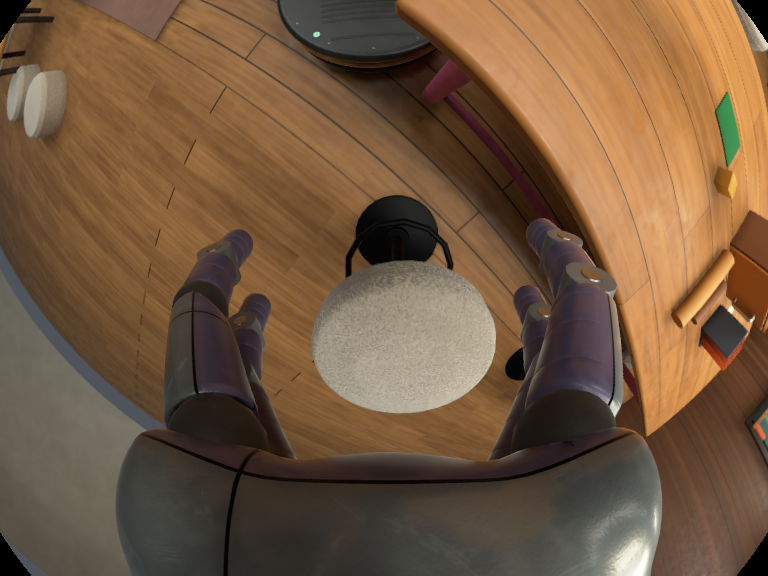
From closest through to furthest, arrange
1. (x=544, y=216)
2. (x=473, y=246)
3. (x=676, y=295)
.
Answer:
(x=676, y=295) < (x=544, y=216) < (x=473, y=246)

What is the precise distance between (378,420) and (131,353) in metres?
2.353

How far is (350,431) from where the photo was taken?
6.733ft

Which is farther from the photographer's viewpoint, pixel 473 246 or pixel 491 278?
pixel 491 278

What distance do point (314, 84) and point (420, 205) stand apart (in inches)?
26.03

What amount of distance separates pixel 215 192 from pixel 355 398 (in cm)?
109.9

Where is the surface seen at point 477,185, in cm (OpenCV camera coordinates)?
(38.9, -42.6, 104.2)

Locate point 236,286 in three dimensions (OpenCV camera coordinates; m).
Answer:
(-0.788, -0.008, 1.323)

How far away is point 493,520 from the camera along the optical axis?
0.021 metres

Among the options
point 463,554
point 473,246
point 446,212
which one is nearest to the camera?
point 463,554

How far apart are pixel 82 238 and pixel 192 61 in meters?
1.601

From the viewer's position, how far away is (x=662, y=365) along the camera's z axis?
1.854ft

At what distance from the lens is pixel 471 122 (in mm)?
746

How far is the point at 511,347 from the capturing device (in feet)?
4.990

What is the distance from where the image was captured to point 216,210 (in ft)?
3.611

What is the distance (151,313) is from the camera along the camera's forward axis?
1.457 m

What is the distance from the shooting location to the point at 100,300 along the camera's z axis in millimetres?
1424

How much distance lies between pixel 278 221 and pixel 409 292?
911 millimetres

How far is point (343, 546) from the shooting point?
0.059 feet

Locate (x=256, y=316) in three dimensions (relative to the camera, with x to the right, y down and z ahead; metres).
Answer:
(-0.074, 0.017, 0.147)

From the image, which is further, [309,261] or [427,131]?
[309,261]

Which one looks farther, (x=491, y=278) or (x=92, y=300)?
(x=92, y=300)

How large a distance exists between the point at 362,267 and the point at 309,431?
1.665m
